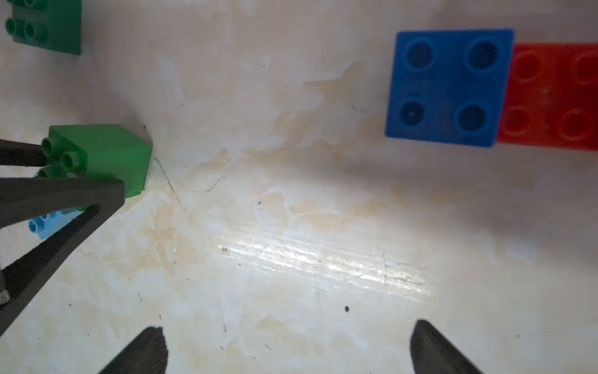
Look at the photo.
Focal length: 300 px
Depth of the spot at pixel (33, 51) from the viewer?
7.6 in
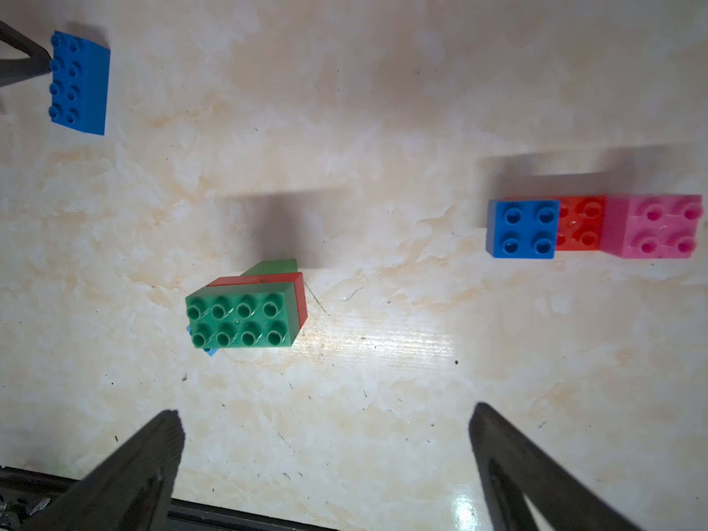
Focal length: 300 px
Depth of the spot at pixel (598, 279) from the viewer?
8.9 in
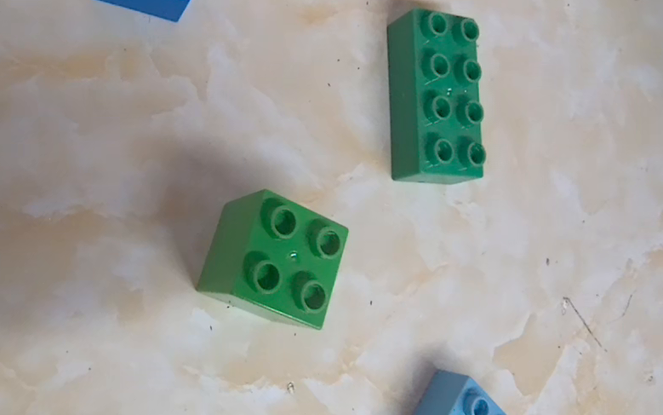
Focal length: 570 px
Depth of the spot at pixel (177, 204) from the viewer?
7.6 in
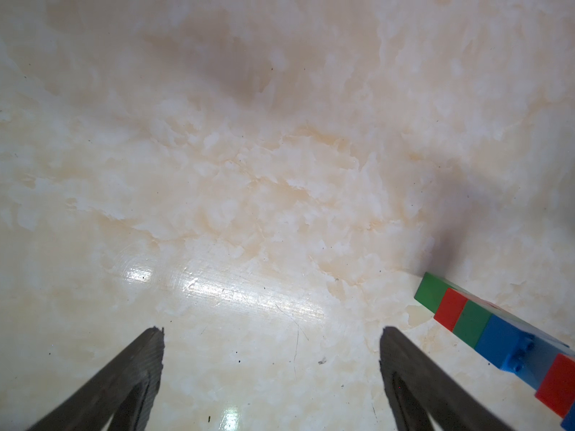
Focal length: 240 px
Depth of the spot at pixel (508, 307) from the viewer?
13.3 in
